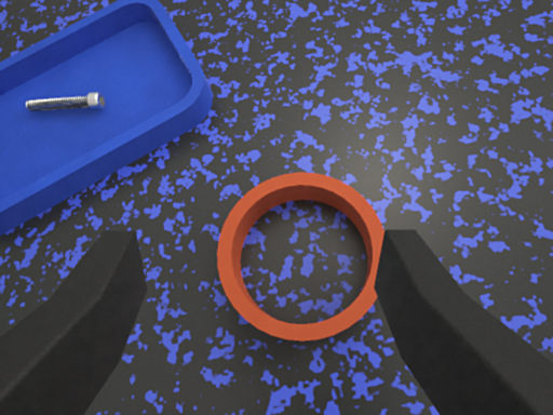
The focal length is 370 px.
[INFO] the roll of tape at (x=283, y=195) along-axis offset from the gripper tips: 104 millimeters
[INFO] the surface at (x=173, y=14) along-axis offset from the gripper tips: 248 millimeters
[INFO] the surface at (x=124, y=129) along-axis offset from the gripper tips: 169 millimeters
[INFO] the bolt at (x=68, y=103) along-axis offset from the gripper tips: 182 millimeters
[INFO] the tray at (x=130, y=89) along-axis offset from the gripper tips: 195 millimeters
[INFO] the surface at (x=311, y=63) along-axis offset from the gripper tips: 190 millimeters
